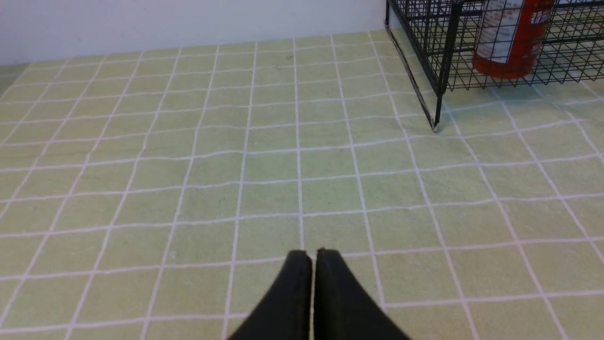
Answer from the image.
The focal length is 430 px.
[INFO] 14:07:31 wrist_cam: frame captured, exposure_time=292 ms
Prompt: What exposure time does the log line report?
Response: 292 ms

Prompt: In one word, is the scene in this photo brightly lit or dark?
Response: Bright

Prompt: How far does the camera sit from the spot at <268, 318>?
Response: 8.1 centimeters.

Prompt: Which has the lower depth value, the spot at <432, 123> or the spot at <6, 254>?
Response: The spot at <6, 254>.

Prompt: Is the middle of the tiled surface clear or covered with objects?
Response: The middle of the tiled surface is clear.

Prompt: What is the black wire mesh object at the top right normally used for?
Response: Holding or storing items

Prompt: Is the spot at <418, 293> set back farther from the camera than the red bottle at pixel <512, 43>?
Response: No.

